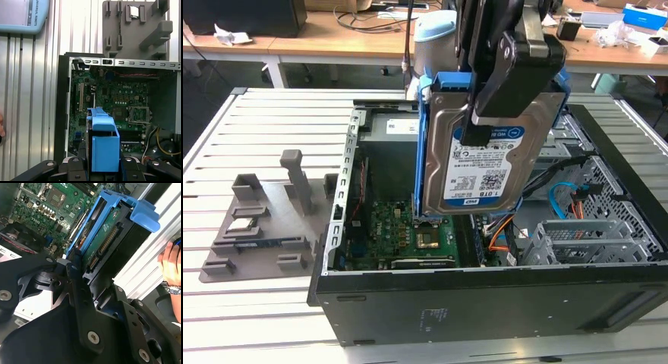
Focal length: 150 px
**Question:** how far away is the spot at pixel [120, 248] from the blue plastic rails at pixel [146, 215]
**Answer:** 29 millimeters

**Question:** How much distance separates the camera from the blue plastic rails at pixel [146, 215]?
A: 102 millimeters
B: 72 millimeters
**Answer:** A

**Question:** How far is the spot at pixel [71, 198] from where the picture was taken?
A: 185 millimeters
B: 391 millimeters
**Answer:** B

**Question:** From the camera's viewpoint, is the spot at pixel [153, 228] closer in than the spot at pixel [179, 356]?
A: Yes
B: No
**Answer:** B

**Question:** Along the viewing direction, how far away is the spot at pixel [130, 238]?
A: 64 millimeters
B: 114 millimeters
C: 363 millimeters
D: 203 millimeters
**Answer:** B

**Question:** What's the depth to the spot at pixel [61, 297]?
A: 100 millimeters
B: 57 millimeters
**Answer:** A

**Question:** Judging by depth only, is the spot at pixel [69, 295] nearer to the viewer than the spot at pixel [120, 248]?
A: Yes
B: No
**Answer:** A

